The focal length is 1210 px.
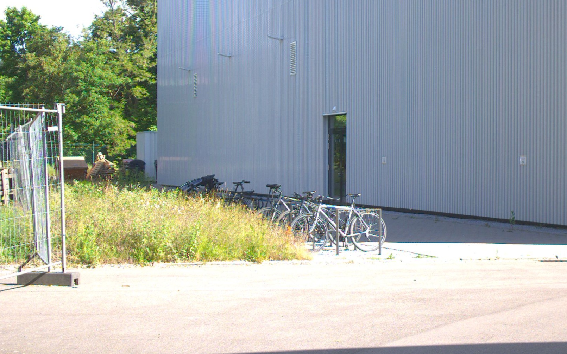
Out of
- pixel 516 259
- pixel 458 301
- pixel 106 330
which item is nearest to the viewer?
pixel 106 330

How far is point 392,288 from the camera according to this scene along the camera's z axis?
13.7 m

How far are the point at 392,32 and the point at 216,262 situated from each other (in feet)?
61.2

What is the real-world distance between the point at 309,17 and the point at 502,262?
83.6 feet

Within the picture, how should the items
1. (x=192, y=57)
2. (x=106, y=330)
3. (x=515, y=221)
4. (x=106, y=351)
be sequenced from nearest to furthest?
(x=106, y=351), (x=106, y=330), (x=515, y=221), (x=192, y=57)

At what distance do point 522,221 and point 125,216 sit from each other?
10.8 metres

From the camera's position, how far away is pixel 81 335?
10031mm

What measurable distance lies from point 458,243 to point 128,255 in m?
7.20

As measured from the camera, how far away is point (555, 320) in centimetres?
1131

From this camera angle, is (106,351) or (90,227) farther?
(90,227)

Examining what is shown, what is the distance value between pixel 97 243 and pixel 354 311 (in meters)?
6.67

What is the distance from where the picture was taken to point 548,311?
11.8 metres

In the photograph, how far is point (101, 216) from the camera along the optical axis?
61.6 ft

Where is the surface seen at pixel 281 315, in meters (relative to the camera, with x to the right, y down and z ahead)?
(-0.02, 1.28, 11.23)

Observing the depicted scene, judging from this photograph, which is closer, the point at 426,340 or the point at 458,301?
the point at 426,340

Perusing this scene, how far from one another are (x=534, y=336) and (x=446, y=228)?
16.4 m

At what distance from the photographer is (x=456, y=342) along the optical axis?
32.4 feet

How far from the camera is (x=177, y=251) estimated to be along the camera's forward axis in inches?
705

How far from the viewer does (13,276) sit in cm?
1516

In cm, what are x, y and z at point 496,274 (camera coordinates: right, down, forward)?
(286, 130, 1617)

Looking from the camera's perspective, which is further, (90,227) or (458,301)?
(90,227)

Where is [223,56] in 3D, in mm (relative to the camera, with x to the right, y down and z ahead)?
(-2766, -5527, 55686)

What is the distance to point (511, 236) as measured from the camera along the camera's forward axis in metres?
24.1
